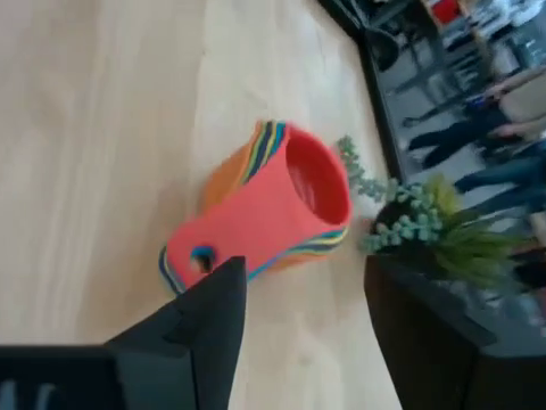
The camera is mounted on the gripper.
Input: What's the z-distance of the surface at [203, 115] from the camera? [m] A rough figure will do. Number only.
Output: 0.25
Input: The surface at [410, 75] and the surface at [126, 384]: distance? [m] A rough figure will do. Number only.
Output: 3.74
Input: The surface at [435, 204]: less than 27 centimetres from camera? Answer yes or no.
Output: no
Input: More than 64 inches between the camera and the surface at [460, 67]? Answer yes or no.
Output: yes
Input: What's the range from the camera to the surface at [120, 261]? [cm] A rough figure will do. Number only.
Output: 17
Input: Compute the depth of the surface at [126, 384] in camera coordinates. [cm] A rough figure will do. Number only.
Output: 4
